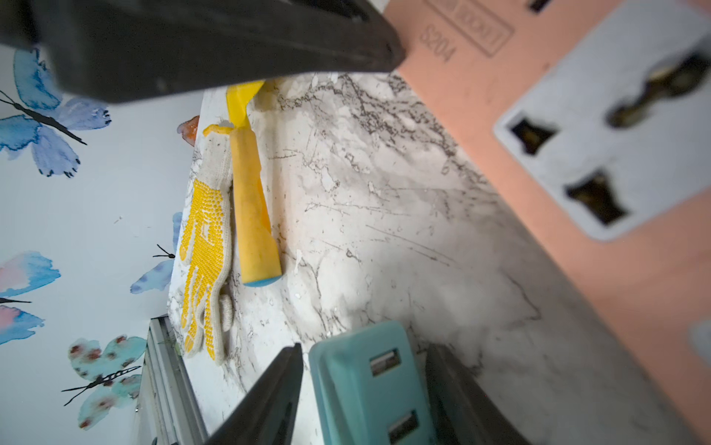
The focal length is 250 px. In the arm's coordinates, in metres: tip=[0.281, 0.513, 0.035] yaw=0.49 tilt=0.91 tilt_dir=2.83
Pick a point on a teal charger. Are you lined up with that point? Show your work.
Teal charger: at (371, 401)
Spot straight below the gripper: (358, 362)
Gap right in the image ≈ 0.010 m
Gap up in the image ≈ -0.007 m
Image right, in the arm's axes = (cos(yaw), sin(yaw)) = (cos(0.49), sin(0.49)) = (0.882, 0.471)
Image up, in the arm's axes = (-sin(yaw), cos(yaw)) = (-0.471, 0.882)
Move = gap right × image right + gap up × image up = 0.010 × (0.882, 0.471) + (-0.007) × (-0.471, 0.882) = (0.012, -0.001) m
Target = tip + move = (0.281, 0.513) + (0.012, -0.001) = (0.293, 0.512) m
Length of the move = √(0.012² + (-0.001)²) = 0.012 m
Lined up (within 0.02 m)? 0.012 < 0.02, so yes
